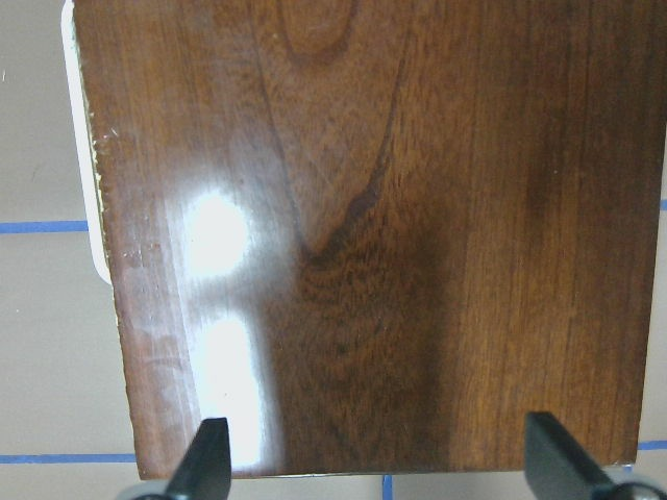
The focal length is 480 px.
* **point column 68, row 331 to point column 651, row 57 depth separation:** 0.256 metres
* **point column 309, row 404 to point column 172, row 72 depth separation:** 0.033 metres
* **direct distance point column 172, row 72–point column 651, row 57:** 0.208 metres
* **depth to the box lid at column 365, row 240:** 0.226 metres
